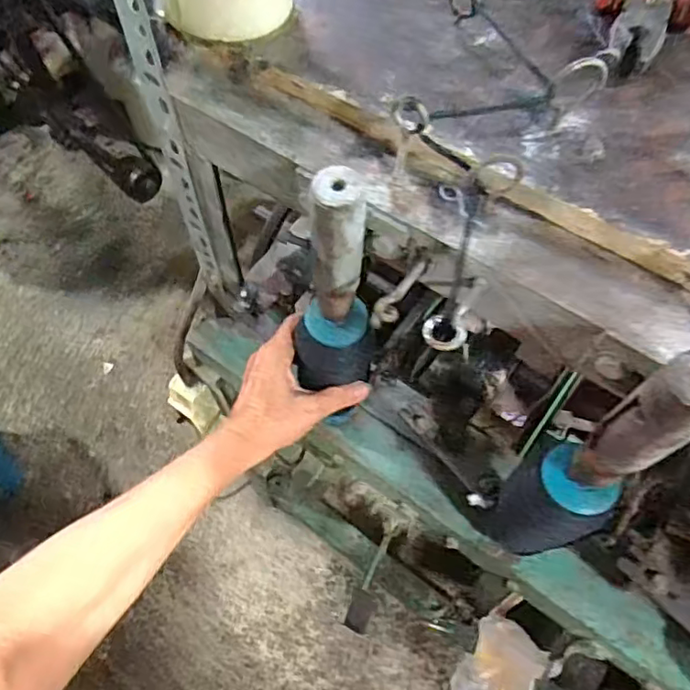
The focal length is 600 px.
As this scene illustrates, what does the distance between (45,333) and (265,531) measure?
0.794 meters

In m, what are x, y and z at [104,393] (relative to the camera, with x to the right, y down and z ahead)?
(-0.591, 0.119, 1.437)

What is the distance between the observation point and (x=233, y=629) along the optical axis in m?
1.197

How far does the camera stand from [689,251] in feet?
1.063

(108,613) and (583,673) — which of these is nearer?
(108,613)

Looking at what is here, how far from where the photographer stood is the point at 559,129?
0.370m

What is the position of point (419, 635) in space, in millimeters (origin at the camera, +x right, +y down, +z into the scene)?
(143, 574, 1218)

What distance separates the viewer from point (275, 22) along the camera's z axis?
0.409 metres

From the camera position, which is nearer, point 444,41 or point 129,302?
point 444,41

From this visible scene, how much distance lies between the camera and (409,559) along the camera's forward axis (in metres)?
1.322

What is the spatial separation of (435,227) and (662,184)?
0.414 feet

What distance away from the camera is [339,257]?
14.10 inches

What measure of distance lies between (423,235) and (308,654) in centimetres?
107.9

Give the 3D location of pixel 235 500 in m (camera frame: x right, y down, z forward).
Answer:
(-0.240, 0.337, 1.296)

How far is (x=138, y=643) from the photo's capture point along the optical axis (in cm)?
115.3

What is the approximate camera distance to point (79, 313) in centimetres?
156.0

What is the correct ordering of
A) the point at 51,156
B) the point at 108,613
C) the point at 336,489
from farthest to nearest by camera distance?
the point at 51,156 → the point at 336,489 → the point at 108,613

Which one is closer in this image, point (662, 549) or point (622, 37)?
point (622, 37)

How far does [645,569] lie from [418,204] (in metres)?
0.330

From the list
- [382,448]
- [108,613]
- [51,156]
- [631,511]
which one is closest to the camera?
[108,613]

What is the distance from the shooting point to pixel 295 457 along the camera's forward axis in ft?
4.140

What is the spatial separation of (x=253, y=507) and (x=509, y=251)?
1.072m

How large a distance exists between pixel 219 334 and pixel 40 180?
1.430m
